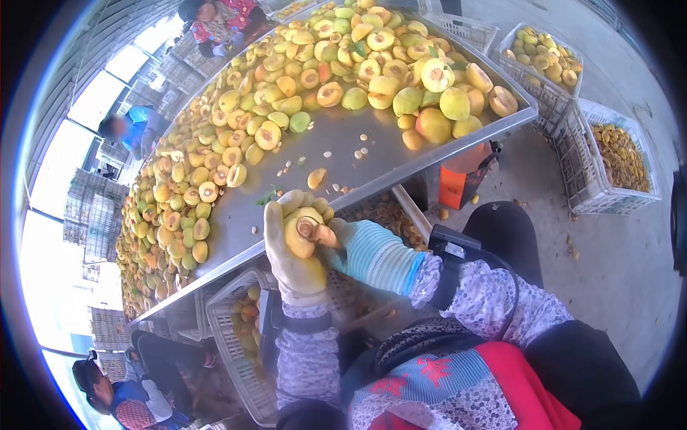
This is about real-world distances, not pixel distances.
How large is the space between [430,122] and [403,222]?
0.42 metres

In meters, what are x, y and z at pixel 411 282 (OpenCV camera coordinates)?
(0.066, 0.069, 0.240)

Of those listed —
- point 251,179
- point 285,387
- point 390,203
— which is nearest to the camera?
point 285,387

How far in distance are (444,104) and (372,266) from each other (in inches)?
11.65

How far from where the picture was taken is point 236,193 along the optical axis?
1.743 ft

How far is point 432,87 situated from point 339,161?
23.5 cm

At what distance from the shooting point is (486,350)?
18.9 cm

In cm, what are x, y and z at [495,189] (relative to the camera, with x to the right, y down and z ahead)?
(52.1, -11.9, 68.1)

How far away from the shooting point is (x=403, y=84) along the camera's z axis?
40.7 centimetres

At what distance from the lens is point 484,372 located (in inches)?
6.20

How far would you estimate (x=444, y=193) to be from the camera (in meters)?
0.63

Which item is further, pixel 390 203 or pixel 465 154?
pixel 390 203

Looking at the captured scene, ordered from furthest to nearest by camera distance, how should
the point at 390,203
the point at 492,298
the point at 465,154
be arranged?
1. the point at 390,203
2. the point at 465,154
3. the point at 492,298

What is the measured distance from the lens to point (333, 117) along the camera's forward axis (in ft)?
1.55

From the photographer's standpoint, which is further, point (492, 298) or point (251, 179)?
point (251, 179)

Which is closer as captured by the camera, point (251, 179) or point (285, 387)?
point (285, 387)

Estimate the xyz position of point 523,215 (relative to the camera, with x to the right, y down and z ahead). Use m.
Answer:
(0.251, -0.009, 0.255)

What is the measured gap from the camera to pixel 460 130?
342mm

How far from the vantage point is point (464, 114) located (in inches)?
12.17

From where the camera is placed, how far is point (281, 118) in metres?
0.47

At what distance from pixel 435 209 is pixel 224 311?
90.4cm

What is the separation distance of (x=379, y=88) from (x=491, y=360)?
1.585 ft

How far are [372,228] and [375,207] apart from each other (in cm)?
52.9
